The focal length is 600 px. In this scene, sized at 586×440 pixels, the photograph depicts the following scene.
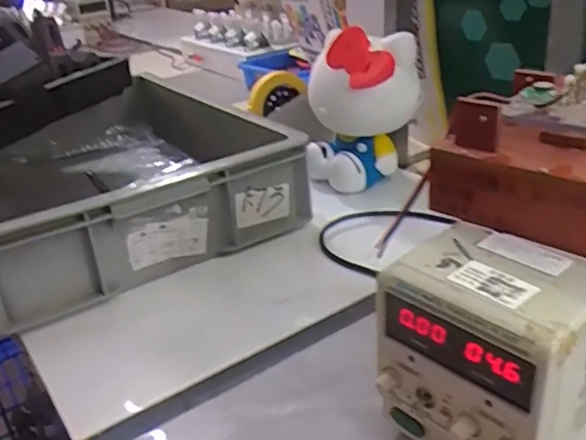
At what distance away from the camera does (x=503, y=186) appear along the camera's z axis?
0.44 meters

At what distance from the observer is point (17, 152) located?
1.03 m

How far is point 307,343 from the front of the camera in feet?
1.93

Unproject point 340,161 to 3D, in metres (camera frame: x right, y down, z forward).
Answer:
(0.070, -0.086, 0.889)

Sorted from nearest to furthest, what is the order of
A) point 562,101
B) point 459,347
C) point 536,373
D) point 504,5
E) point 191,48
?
point 536,373
point 459,347
point 562,101
point 504,5
point 191,48

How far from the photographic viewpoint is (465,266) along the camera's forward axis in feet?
1.35

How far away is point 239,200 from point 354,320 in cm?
21.9

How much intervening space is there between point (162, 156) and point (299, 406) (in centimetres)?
67.8

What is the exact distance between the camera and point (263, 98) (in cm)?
106.0

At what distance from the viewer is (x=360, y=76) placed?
82.0 cm

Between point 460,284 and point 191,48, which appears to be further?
point 191,48

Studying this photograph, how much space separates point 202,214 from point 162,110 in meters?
0.46

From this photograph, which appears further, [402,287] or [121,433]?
[121,433]

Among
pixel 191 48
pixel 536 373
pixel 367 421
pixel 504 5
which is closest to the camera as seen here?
pixel 536 373

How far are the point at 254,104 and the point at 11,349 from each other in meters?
0.75

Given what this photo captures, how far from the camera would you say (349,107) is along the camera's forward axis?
845 millimetres

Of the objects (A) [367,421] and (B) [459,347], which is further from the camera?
(A) [367,421]

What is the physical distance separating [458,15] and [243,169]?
1.283 ft

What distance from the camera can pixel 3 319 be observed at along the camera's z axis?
61.8cm

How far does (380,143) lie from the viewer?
2.925ft

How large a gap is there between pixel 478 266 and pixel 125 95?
89.9cm

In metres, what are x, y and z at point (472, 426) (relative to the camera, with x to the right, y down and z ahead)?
(0.118, 0.136, 0.397)

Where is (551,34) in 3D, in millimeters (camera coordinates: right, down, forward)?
(300, -214, 700)
